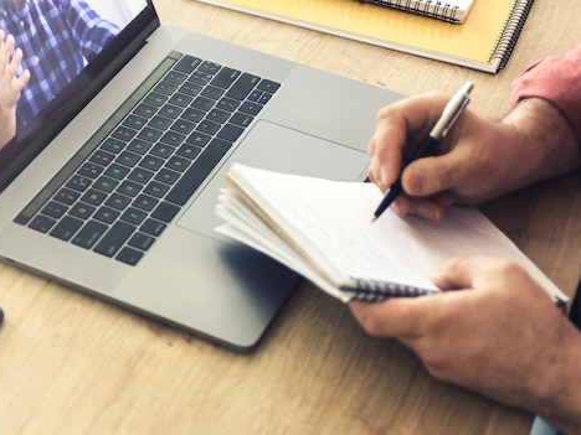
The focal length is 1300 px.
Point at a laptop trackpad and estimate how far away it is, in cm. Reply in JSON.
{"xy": [281, 160], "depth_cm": 105.6}
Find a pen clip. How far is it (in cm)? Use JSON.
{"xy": [452, 110], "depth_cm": 95.9}
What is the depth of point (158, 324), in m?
0.950
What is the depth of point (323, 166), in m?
1.049
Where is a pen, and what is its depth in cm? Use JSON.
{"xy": [430, 140], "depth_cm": 96.7}
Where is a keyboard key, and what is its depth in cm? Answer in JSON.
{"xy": [198, 172], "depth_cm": 104.6}
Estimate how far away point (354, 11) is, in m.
1.229
